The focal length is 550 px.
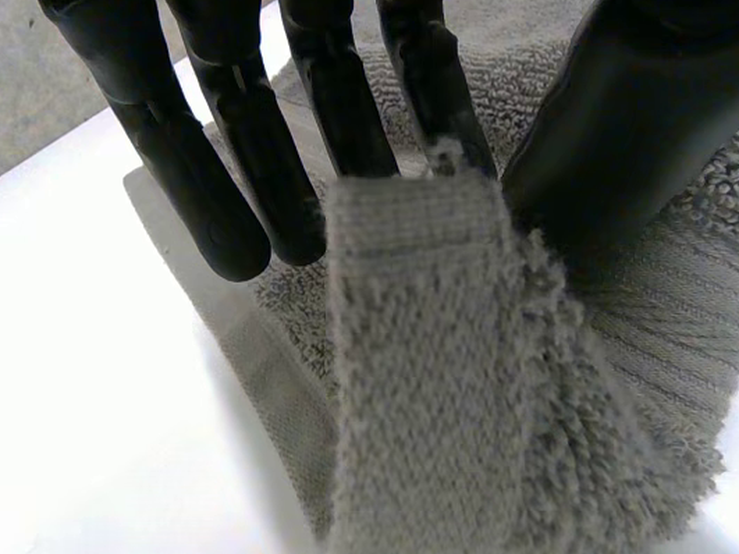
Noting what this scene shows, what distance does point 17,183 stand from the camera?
521mm

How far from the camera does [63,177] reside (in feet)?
1.63

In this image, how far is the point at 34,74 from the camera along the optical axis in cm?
56.9

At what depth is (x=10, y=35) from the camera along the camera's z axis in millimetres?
548

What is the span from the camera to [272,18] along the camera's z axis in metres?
0.59

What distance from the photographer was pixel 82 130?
1.869 ft
